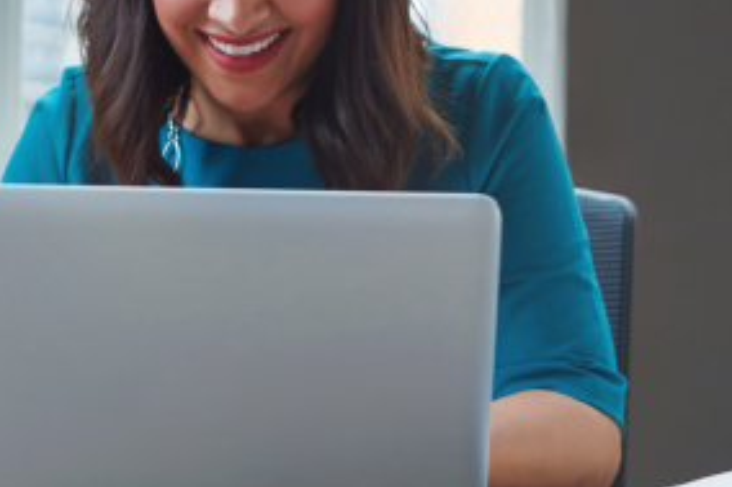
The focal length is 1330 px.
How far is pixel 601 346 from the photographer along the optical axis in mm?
1165

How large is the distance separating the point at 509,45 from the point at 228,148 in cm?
94

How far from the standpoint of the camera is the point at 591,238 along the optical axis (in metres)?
1.36

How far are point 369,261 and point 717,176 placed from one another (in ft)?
4.84

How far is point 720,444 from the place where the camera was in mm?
2043

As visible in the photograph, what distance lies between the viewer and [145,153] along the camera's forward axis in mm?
1397

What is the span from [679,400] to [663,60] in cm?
51

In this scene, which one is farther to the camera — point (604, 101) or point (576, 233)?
point (604, 101)

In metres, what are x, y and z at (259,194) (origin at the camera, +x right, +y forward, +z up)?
(-0.05, 0.64, 0.02)

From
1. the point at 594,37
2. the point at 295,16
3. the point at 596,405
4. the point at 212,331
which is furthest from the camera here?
the point at 594,37

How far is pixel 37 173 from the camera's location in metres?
1.44

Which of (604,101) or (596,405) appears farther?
(604,101)

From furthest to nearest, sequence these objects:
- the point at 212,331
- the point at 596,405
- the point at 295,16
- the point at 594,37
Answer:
the point at 594,37, the point at 295,16, the point at 596,405, the point at 212,331

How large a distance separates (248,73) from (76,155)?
24cm

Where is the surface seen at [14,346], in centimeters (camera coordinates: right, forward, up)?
(-17, 64, -5)

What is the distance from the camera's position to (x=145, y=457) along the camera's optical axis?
66 centimetres

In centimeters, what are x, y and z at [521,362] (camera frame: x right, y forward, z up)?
(13, 116, -10)

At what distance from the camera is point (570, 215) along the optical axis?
128 cm

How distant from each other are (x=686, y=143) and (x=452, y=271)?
1.45 meters

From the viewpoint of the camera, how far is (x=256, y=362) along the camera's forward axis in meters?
0.65

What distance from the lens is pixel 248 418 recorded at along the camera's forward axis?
659 millimetres

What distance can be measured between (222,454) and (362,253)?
121 mm

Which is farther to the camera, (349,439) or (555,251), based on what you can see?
(555,251)
